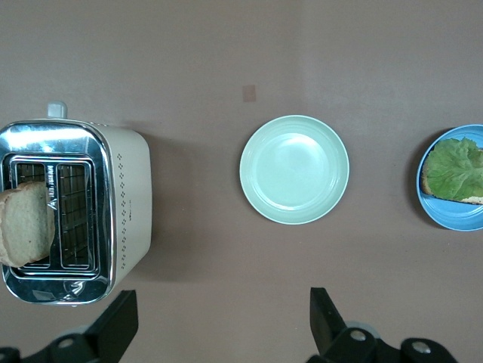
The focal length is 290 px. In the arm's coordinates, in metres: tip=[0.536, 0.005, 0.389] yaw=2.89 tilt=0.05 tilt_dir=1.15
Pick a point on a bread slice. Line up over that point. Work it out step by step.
Bread slice: pixel (27, 227)
Where the gripper would land: (240, 189)
Gap right in the picture ≈ -0.264 m
Gap up in the picture ≈ -0.012 m
Picture right, in the arm's axes = (cos(yaw), sin(yaw)) = (cos(2.89), sin(2.89)) = (-0.969, 0.249)
Picture up, in the arm's axes = (-sin(yaw), cos(yaw)) = (-0.249, -0.969)
Move = gap right × picture right + gap up × picture up = -0.264 × (-0.969, 0.249) + (-0.012) × (-0.249, -0.969) = (0.259, -0.054) m
Target = tip + move = (0.536, 0.005) + (0.259, -0.054) = (0.795, -0.049) m
Distance to move = √(0.259² + (-0.054)²) = 0.265 m
Lined up before the move (within 0.02 m)? 0.265 ≥ 0.02, so no
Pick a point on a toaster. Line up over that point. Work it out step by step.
Toaster: pixel (93, 165)
Where the gripper would land: (240, 189)
Gap right in the picture ≈ -0.182 m
Gap up in the picture ≈ 0.063 m
Picture right, in the arm's axes = (cos(yaw), sin(yaw)) = (cos(2.89), sin(2.89)) = (-0.969, 0.249)
Picture up, in the arm's axes = (-sin(yaw), cos(yaw)) = (-0.249, -0.969)
Move = gap right × picture right + gap up × picture up = -0.182 × (-0.969, 0.249) + 0.063 × (-0.249, -0.969) = (0.161, -0.106) m
Target = tip + move = (0.536, 0.005) + (0.161, -0.106) = (0.697, -0.101) m
Distance to move = √(0.161² + (-0.106)²) = 0.193 m
Lined up before the move (within 0.02 m)? 0.193 ≥ 0.02, so no
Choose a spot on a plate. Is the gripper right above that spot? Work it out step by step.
Plate: pixel (294, 162)
Where the gripper would land: (240, 189)
Gap right in the picture ≈ 0.103 m
Gap up in the picture ≈ 0.048 m
Picture right, in the arm's axes = (cos(yaw), sin(yaw)) = (cos(2.89), sin(2.89)) = (-0.969, 0.249)
Picture up, in the arm's axes = (-sin(yaw), cos(yaw)) = (-0.249, -0.969)
Move = gap right × picture right + gap up × picture up = 0.103 × (-0.969, 0.249) + 0.048 × (-0.249, -0.969) = (-0.112, -0.021) m
Target = tip + move = (0.536, 0.005) + (-0.112, -0.021) = (0.424, -0.016) m
Distance to move = √((-0.112)² + (-0.021)²) = 0.114 m
Lined up (within 0.02 m)? 0.114 ≥ 0.02, so no
